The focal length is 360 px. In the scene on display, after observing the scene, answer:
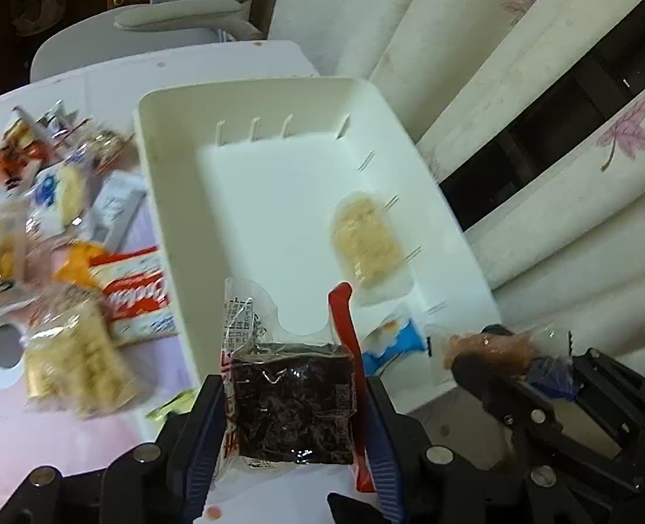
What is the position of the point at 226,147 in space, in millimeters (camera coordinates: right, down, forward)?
(-102, -127, 372)

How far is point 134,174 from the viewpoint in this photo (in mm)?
325

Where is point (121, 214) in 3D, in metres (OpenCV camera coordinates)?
(-0.181, -0.047, 0.293)

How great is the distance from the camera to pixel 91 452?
0.216 metres

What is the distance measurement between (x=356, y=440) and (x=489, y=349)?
8.7cm

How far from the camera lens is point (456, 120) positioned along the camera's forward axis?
1.030 feet

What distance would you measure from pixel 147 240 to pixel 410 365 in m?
0.272

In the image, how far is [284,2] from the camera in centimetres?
53.6

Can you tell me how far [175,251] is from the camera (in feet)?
1.003

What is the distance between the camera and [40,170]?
10.97 inches

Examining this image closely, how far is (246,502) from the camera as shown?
0.791 ft

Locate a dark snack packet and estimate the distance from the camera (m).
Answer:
(291, 407), 0.105 m

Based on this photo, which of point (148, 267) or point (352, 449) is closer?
point (352, 449)

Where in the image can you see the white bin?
[172,225]

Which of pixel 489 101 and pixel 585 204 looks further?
pixel 489 101

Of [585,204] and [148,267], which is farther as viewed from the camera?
[148,267]

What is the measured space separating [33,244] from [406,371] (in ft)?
1.187

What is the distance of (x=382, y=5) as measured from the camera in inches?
13.97

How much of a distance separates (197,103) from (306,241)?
173 mm
